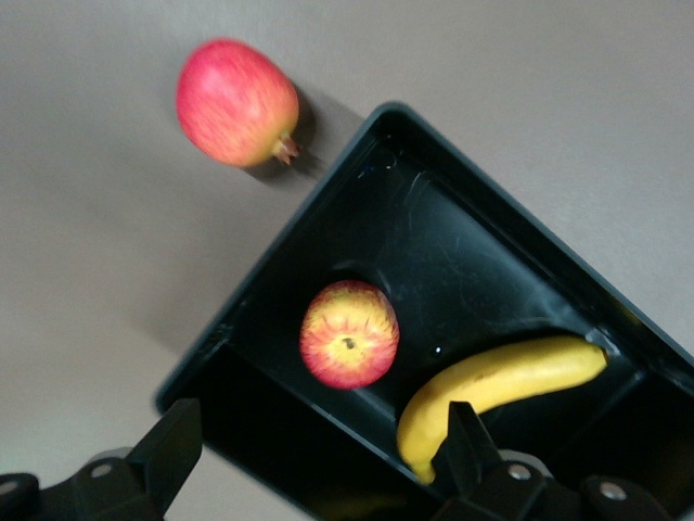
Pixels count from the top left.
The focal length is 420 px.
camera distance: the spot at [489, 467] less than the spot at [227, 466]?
Yes
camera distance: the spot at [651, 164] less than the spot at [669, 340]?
No
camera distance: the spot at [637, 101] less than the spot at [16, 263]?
Yes
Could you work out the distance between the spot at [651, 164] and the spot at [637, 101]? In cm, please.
4.7 cm
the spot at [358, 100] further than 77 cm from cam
No
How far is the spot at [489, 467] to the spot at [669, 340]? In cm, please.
19.4 cm
